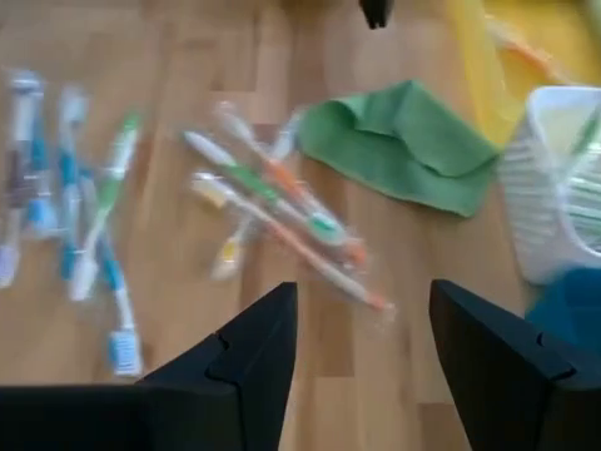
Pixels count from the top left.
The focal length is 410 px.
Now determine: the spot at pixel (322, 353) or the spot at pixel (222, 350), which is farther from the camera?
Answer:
spot at pixel (322, 353)
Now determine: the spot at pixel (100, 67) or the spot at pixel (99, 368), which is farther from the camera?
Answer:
spot at pixel (100, 67)
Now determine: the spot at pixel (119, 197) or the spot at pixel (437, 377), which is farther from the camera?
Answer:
spot at pixel (119, 197)
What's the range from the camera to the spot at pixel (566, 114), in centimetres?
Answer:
32.1
